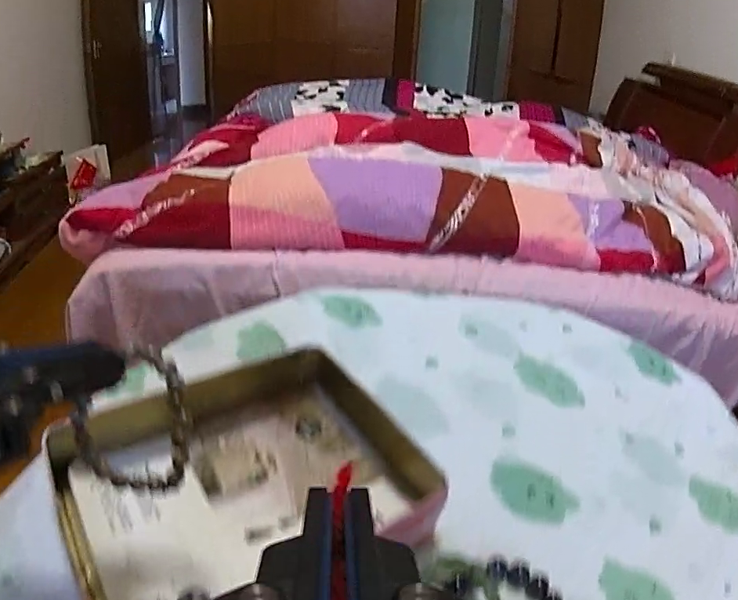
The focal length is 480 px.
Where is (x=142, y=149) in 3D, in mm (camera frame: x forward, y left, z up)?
(3537, 1817, 1313)

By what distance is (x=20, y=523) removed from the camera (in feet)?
0.702

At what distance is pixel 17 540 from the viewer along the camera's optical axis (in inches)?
7.93

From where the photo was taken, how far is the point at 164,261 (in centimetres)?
82.9

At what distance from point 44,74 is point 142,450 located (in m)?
2.985

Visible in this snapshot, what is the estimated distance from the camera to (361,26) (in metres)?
2.814

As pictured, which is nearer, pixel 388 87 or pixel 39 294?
pixel 39 294

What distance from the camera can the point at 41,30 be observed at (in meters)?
2.037

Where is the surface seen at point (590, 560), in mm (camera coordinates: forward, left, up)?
(243, -142, -154)

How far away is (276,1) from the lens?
2.671 m

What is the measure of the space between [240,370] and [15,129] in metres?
2.680

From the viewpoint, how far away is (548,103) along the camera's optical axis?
303.9cm

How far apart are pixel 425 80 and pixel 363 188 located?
10.616 feet

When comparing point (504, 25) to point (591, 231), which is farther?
point (504, 25)

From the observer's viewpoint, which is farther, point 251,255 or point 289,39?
point 289,39

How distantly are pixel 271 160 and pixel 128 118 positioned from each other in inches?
123.22

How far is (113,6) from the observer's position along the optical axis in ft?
8.921

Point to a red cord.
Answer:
(341, 478)
